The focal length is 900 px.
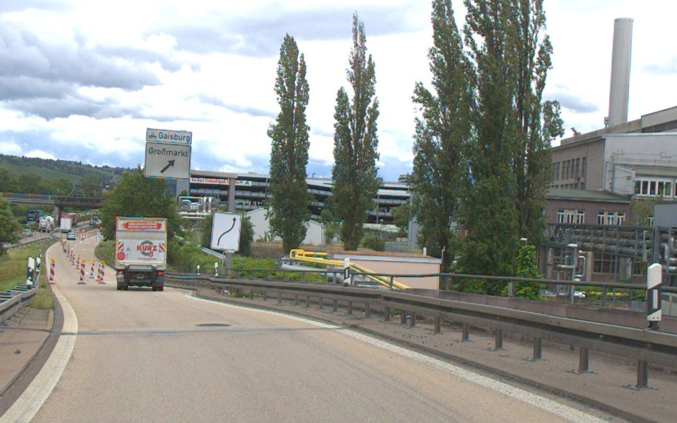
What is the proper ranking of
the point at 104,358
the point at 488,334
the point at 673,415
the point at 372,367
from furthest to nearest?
the point at 488,334 > the point at 104,358 > the point at 372,367 > the point at 673,415

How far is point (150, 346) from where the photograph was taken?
48.3 feet

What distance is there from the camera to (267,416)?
8.47m

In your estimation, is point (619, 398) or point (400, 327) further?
point (400, 327)

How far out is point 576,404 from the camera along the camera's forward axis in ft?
29.8

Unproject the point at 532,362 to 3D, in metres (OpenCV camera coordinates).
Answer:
(2.56, 1.91, 11.96)

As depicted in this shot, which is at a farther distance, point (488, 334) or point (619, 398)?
point (488, 334)

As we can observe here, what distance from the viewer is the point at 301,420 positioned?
8290 mm

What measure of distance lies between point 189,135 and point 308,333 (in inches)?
1541

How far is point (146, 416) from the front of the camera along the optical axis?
845 cm

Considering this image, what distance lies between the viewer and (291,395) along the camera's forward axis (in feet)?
32.0

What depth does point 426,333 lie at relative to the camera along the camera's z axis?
16258 millimetres

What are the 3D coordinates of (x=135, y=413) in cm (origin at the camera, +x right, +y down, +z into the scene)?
(-195, 185, 855)

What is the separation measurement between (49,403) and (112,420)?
1.13 meters

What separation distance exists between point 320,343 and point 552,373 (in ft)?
16.8

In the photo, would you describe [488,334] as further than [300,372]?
Yes

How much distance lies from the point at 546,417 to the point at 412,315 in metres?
11.9

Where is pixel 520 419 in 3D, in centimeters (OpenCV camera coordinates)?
(164, 180, 819)

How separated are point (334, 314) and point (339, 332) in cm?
481

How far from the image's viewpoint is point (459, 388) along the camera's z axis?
33.6 feet

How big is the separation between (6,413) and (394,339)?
8.59 meters

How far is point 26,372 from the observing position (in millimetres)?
11205

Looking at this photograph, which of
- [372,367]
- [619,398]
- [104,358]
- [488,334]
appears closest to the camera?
[619,398]
